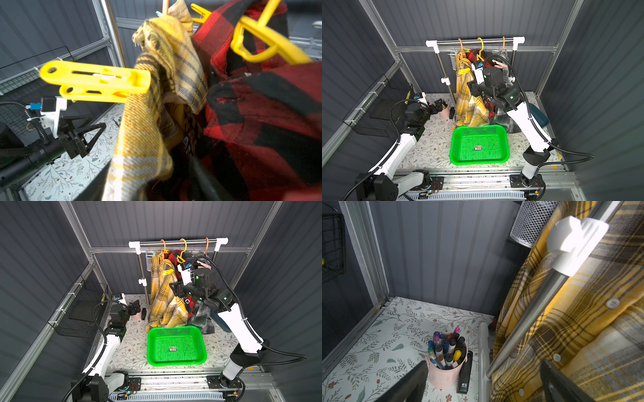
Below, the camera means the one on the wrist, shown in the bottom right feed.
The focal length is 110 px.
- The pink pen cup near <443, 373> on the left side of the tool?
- Yes
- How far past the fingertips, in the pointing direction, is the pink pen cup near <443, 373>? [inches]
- That'd be 3.7 in.
